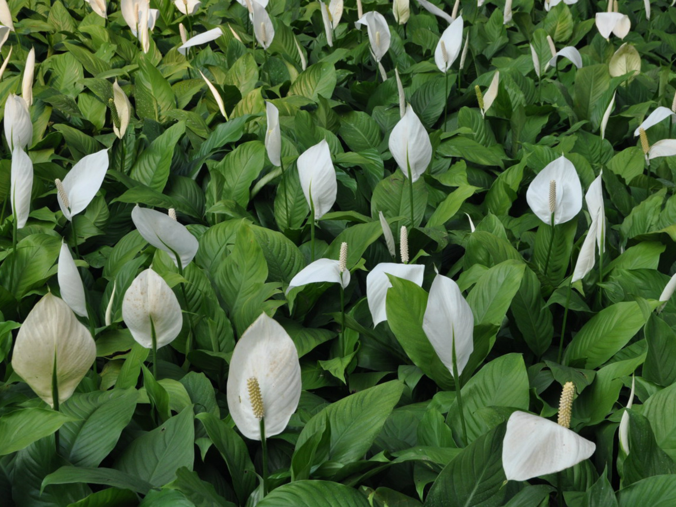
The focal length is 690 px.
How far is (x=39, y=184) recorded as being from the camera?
1650 millimetres

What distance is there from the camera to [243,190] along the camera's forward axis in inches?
65.3

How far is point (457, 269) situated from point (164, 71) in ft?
4.73

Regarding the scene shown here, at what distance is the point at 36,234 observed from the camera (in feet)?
4.68

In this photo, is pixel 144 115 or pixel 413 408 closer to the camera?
pixel 413 408

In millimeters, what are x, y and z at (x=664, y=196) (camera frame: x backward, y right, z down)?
(-1601, 756, -132)

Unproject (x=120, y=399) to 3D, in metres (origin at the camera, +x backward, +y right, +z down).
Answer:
(-1.02, -0.33, 0.22)

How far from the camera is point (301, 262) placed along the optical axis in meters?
1.39

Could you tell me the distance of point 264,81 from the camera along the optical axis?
2317 millimetres

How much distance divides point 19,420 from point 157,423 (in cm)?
23

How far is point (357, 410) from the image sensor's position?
996mm

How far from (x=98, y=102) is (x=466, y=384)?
152 centimetres

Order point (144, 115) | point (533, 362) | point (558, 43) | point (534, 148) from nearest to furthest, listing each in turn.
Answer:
point (533, 362) < point (534, 148) < point (144, 115) < point (558, 43)

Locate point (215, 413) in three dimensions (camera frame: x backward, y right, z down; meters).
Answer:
(-1.05, -0.19, 0.24)

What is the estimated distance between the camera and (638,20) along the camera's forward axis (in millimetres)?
3036

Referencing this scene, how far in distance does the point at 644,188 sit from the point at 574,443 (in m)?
1.29

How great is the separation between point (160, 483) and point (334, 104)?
134cm

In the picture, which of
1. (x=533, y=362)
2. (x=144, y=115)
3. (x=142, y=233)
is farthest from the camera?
(x=144, y=115)

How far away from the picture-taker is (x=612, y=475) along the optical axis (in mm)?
1010

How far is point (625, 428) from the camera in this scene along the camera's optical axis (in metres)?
0.86

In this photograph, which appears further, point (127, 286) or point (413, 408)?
point (127, 286)

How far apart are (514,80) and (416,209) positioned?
873mm

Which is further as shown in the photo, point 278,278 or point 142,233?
point 278,278
